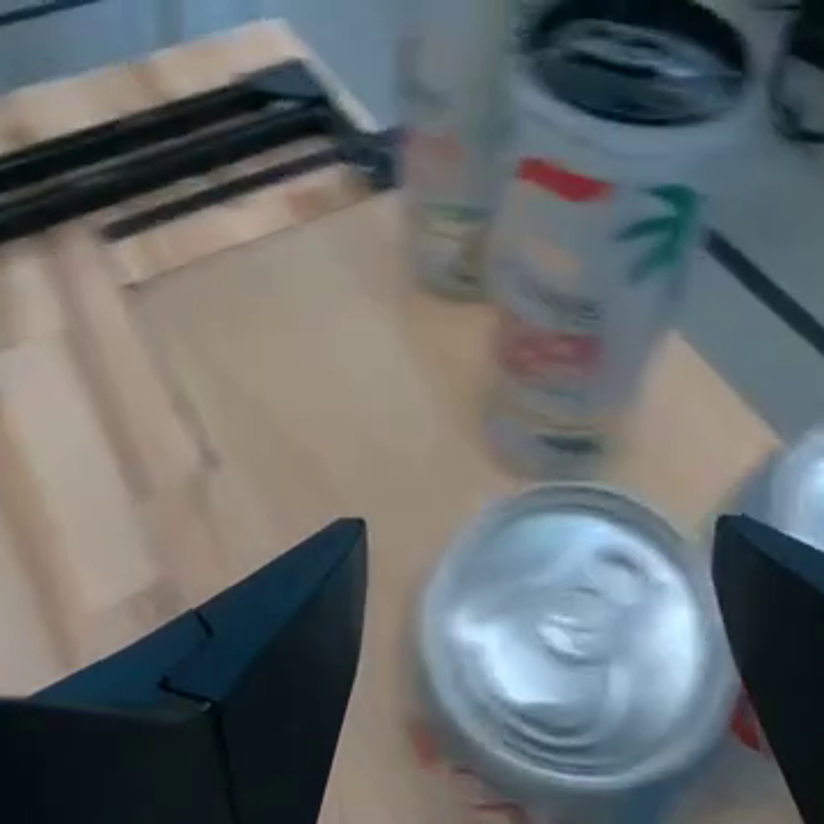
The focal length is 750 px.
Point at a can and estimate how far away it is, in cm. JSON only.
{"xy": [580, 623], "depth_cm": 13.3}
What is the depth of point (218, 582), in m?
0.410
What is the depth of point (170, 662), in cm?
6.4
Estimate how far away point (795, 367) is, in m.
1.595
